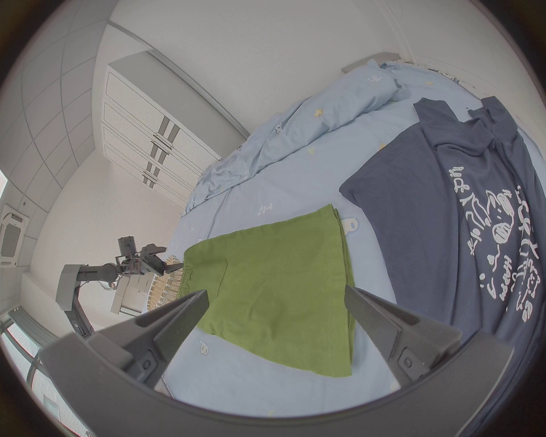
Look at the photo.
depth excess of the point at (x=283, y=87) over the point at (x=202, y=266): 630 mm
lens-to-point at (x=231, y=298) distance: 263 mm
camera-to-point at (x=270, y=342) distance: 173 mm
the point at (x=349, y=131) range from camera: 348 mm
